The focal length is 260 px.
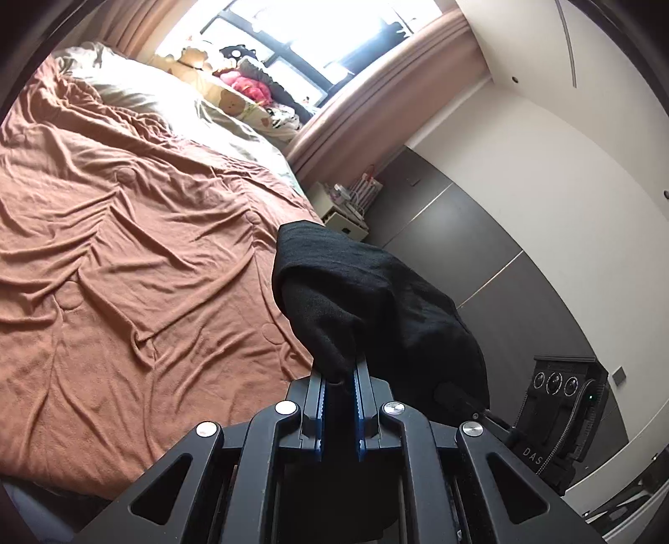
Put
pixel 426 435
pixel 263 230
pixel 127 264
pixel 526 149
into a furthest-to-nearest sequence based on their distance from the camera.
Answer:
1. pixel 526 149
2. pixel 263 230
3. pixel 127 264
4. pixel 426 435

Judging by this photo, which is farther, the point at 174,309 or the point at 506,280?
the point at 506,280

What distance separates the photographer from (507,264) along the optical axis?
126.3 centimetres

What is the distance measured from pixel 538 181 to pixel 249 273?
1.758 meters

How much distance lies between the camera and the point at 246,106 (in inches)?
49.60

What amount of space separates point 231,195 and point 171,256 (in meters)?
0.336

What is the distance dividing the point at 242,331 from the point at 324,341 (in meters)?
0.356

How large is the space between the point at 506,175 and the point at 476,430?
1864 mm

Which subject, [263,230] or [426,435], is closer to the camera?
[426,435]

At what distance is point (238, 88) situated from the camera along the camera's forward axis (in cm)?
122.7

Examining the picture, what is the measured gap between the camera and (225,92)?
1.130m

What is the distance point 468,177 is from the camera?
1513mm

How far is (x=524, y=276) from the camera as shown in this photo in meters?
1.187

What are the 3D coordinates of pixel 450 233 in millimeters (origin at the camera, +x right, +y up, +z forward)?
(746, 369, 1538)

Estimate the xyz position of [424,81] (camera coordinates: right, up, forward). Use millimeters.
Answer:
(657, 1549, 1364)

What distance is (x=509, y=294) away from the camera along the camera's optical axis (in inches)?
48.50

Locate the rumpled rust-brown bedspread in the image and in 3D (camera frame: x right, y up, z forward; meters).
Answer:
(125, 250), at (-0.368, 0.069, 0.337)

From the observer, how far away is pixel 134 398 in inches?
8.42
